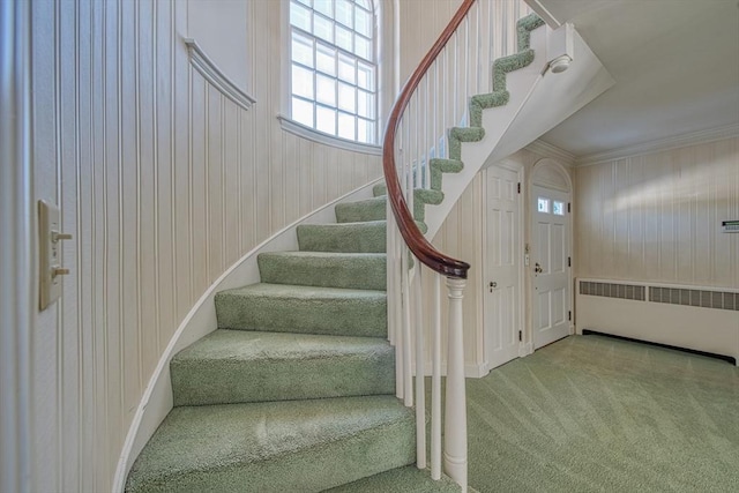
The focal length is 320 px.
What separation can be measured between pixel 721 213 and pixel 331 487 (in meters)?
4.42

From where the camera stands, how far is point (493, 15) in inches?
84.4

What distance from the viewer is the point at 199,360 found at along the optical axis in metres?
1.30

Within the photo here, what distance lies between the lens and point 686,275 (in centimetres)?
345

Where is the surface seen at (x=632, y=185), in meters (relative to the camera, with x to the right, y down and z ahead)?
(3.14, -0.73, 3.81)

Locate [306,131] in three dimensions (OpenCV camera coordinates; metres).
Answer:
(-0.52, -0.96, 2.64)

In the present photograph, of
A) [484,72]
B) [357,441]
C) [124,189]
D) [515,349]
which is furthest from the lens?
[515,349]

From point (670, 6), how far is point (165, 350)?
2786 millimetres

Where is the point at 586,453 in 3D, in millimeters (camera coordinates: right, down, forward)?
(1206, 1152, 1777)

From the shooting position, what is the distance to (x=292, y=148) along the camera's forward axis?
2523mm

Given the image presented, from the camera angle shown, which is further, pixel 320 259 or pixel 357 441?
pixel 320 259

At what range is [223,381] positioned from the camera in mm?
1312

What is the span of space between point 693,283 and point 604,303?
834 millimetres

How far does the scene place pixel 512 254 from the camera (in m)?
3.22

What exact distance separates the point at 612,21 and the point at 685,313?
332cm

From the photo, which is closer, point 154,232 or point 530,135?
point 154,232

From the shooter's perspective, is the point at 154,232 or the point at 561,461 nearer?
the point at 154,232

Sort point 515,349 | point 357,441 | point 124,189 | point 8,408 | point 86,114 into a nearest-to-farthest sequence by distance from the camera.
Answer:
point 8,408 < point 86,114 < point 124,189 < point 357,441 < point 515,349

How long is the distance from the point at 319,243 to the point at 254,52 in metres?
1.38

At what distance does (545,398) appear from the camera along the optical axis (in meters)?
2.40

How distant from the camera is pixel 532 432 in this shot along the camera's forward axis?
77.8 inches

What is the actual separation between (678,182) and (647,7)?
286cm

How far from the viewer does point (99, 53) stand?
81 cm
